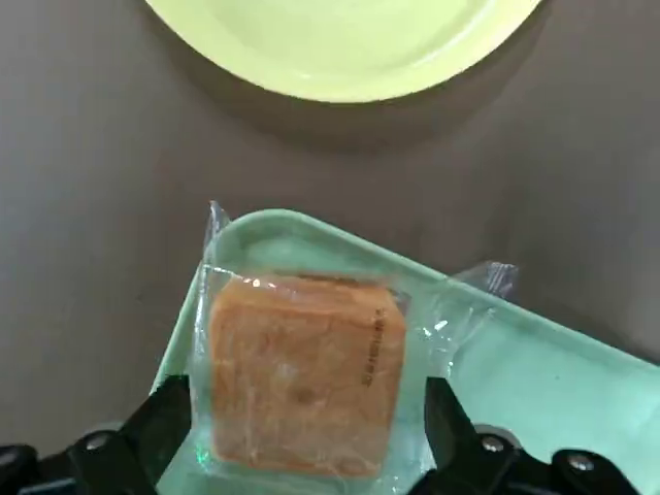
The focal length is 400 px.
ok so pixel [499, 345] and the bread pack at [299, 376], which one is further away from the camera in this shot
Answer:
Looks like pixel [499, 345].
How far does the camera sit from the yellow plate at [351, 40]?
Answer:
Its depth is about 16.2 centimetres.
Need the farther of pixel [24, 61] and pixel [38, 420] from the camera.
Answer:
I think pixel [38, 420].
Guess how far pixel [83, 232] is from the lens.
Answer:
Estimated at 17.6 centimetres.
